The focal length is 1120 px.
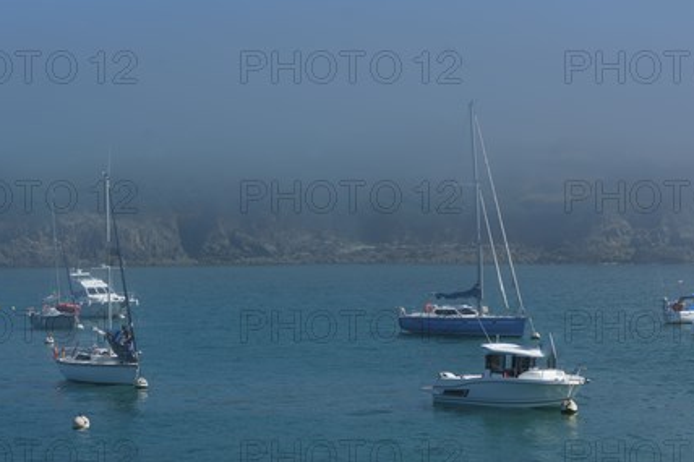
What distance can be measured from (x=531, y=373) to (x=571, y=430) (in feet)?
14.8

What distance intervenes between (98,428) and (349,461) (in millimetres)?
12976

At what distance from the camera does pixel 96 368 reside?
59.7m

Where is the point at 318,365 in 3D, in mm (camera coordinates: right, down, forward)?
(-1800, 8578, 71394)

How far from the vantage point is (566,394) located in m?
49.3

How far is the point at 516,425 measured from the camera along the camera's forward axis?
47.0 meters

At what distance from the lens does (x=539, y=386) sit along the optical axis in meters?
49.2

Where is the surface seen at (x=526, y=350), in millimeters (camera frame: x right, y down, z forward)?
(8114, 5441, 50378)

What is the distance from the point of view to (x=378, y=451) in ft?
139

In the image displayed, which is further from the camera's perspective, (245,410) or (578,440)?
(245,410)

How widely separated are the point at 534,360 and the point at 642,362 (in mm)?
22915

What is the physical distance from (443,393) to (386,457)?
413 inches

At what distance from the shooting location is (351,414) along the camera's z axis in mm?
51281

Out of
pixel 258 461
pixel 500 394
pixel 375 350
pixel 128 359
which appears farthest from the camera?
pixel 375 350

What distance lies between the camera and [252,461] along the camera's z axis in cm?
4138

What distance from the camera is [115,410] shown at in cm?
5301

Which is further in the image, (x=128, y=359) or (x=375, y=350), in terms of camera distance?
(x=375, y=350)

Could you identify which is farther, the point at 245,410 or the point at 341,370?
the point at 341,370

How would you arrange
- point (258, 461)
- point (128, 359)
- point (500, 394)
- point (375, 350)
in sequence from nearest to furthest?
point (258, 461), point (500, 394), point (128, 359), point (375, 350)

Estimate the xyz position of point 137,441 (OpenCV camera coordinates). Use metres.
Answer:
(-8.45, 8.50, 45.49)

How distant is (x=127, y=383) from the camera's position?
59558 mm

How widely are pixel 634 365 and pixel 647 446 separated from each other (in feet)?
88.0

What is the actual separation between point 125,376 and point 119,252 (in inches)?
417
